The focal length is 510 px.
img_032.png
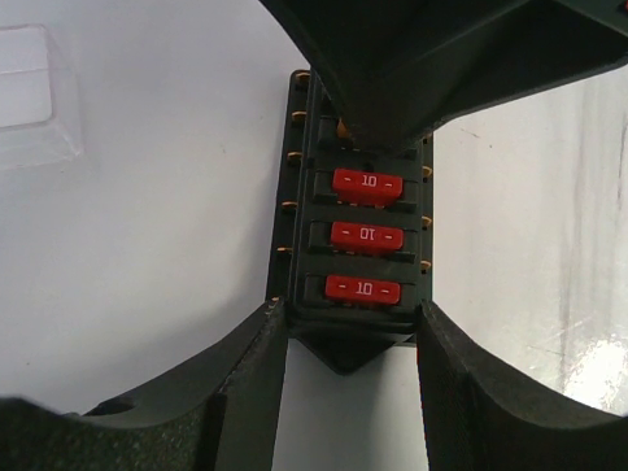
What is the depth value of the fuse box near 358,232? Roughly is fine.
14 cm.

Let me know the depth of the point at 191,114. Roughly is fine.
18 cm.

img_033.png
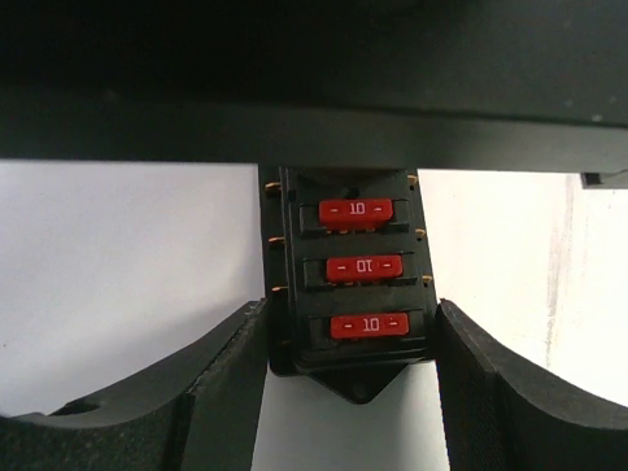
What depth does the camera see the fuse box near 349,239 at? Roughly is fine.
14 cm.

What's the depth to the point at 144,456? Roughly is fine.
6 cm.

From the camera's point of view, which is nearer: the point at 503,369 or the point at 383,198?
The point at 503,369.

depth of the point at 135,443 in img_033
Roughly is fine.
6 cm.

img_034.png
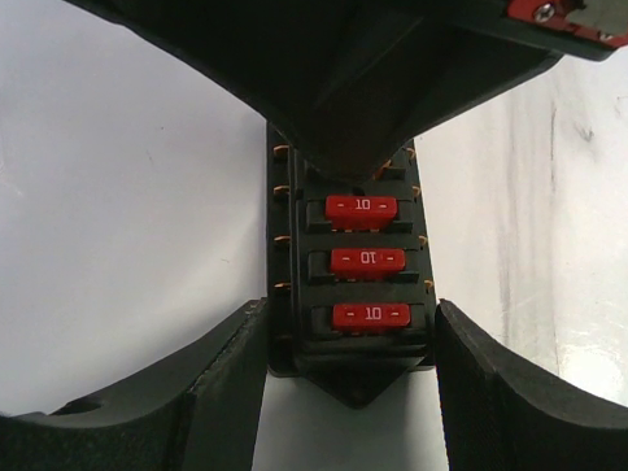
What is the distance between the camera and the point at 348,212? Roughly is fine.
15 cm.

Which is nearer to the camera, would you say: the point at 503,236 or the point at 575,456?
The point at 575,456.

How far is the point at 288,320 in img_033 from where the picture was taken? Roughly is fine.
15 cm.

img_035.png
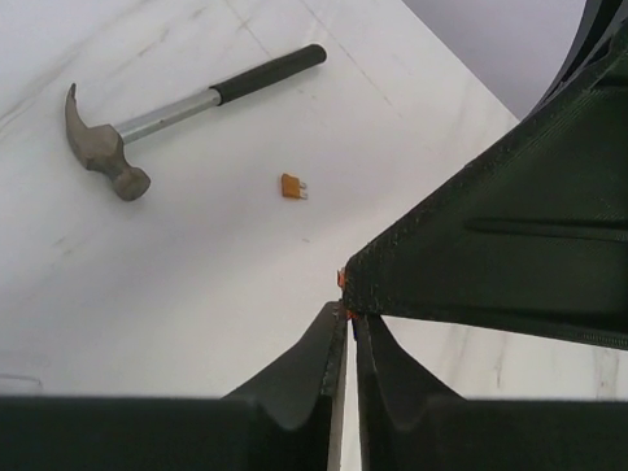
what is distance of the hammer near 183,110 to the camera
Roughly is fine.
35 cm.

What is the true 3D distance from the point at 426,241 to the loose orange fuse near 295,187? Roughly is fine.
25 cm.

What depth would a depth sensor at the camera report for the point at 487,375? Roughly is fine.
33 cm.

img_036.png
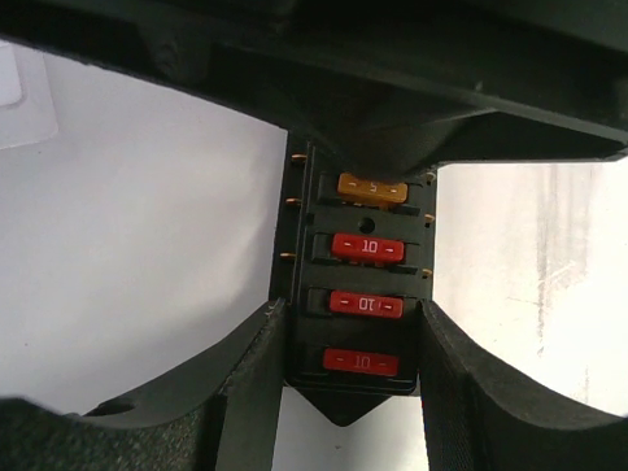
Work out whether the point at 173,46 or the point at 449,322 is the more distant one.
The point at 449,322.

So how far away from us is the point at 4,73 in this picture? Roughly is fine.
18 cm.

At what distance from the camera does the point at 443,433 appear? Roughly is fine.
10 cm.

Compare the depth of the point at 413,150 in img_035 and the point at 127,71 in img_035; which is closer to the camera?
The point at 127,71 in img_035.

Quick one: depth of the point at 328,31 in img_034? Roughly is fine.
10 cm.

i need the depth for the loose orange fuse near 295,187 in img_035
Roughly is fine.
36 cm.

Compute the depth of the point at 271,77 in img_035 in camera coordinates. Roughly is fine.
41 cm.

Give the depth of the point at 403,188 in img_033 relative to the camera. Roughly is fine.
15 cm.

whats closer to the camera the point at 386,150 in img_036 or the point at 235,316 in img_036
The point at 386,150 in img_036.

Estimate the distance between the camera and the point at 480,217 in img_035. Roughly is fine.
12 cm.

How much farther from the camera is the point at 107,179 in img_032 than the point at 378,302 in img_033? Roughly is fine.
4 cm.

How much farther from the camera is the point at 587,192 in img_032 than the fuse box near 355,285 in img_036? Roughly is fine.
4 cm.

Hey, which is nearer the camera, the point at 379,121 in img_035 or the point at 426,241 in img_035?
The point at 426,241 in img_035.

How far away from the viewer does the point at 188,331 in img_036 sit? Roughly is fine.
16 cm.

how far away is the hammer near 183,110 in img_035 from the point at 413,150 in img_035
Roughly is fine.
20 cm.

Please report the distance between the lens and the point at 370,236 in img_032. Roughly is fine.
14 cm.

